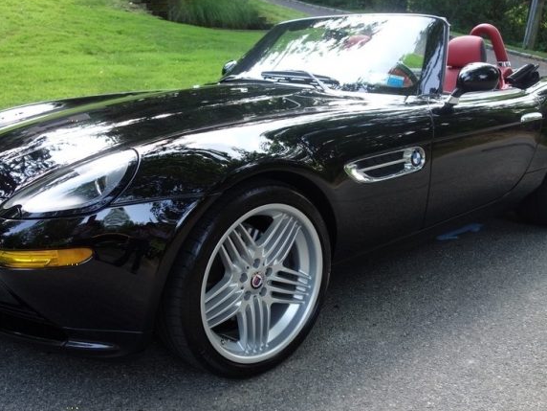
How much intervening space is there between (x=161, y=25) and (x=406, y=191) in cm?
1091

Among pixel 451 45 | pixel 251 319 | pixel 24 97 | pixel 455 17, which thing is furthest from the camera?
pixel 455 17

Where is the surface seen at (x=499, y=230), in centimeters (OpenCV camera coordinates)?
(144, 16, 376)

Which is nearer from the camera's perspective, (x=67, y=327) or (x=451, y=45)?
(x=67, y=327)

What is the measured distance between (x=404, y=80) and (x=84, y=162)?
64.7 inches

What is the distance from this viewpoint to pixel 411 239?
276cm

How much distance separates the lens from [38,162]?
1988 mm

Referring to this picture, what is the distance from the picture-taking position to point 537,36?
18.4 meters

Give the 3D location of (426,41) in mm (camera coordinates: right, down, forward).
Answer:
(775, -831, 3011)

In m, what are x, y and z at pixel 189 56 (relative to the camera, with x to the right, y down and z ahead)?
(-1.39, -2.48, 9.72)

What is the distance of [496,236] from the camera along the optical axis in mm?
3656

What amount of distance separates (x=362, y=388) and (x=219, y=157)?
0.97 m

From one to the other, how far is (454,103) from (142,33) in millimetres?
9502

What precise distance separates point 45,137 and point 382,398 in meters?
1.57

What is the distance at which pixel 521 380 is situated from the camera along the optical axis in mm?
2166

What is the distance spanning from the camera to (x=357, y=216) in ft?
7.86

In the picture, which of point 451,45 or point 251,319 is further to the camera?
point 451,45

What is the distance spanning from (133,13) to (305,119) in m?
12.1

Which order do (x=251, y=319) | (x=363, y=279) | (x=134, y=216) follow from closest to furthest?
(x=134, y=216), (x=251, y=319), (x=363, y=279)

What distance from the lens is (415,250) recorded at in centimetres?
339

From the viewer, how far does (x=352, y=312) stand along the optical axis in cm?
266

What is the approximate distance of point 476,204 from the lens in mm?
3068

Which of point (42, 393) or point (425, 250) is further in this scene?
point (425, 250)
